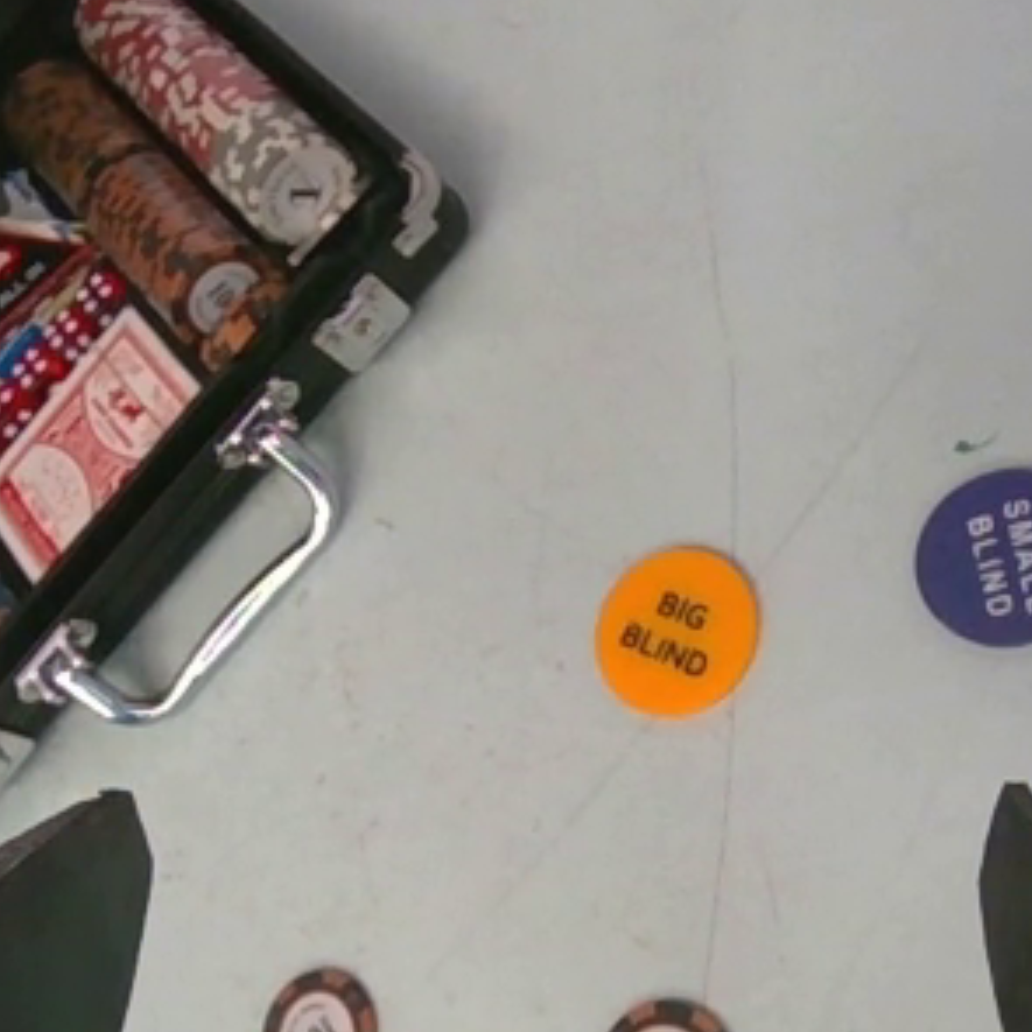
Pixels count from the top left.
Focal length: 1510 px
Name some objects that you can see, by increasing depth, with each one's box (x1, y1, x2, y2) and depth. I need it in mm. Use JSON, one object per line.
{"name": "orange big blind button", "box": [595, 549, 759, 717], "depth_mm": 428}
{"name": "brown poker chip stack", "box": [3, 59, 283, 367], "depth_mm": 521}

